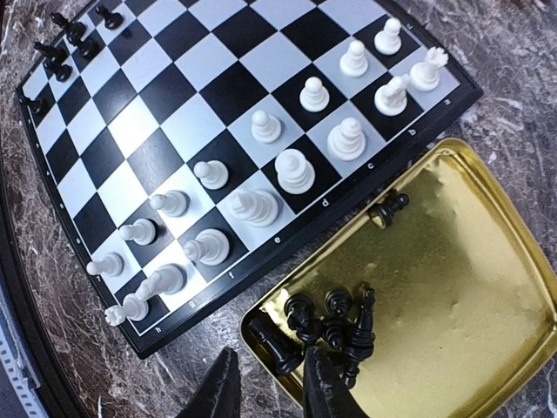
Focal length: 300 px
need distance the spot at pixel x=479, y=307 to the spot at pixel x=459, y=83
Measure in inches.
About 5.5in.
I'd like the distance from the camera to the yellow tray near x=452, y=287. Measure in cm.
About 15.4cm.
